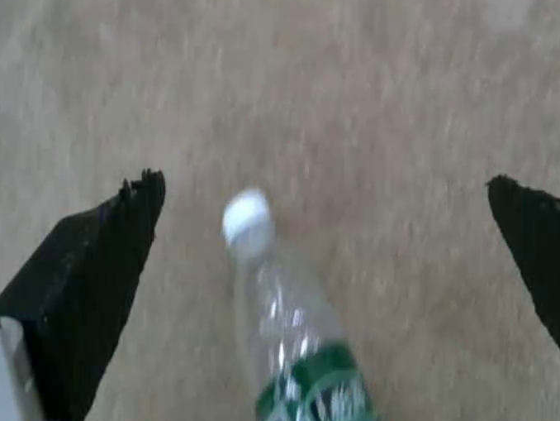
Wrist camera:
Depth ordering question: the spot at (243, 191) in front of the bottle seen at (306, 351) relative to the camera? no
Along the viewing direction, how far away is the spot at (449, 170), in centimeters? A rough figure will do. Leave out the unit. 28
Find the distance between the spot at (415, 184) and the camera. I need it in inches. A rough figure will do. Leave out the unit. 11
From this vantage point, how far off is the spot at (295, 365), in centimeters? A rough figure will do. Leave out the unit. 20
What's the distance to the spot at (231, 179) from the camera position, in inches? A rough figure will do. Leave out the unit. 12
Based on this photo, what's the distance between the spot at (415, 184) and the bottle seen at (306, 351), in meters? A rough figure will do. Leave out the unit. 0.14
